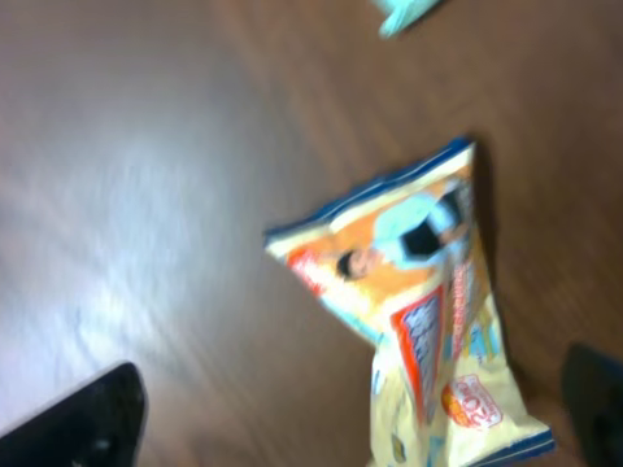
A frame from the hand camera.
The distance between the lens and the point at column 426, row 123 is 10.8 in.
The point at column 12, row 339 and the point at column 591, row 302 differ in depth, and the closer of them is the point at column 591, row 302.
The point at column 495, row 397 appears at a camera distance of 11.4 in.
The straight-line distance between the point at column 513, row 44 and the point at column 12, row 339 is 16.9 in.
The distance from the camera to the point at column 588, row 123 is 10.2 in.
